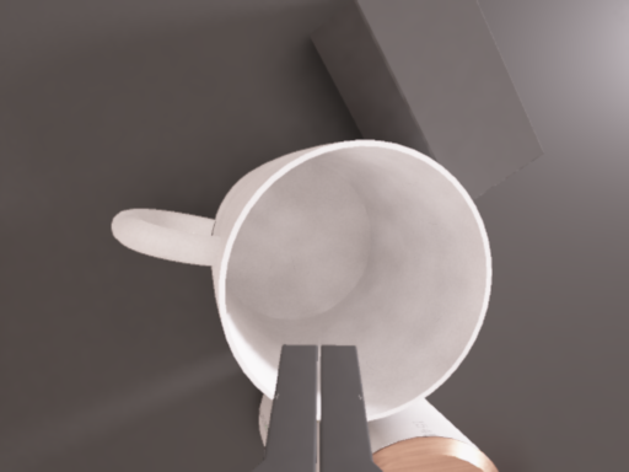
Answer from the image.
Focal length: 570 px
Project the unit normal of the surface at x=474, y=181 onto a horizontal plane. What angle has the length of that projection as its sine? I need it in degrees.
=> 0°
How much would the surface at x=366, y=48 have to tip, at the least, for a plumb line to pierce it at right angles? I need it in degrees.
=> 90°
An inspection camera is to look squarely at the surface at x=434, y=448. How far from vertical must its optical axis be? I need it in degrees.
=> 44°
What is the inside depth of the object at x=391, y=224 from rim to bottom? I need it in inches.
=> 4 inches
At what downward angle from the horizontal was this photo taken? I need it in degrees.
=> 73°
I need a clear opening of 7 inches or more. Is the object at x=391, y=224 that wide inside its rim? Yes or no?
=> no
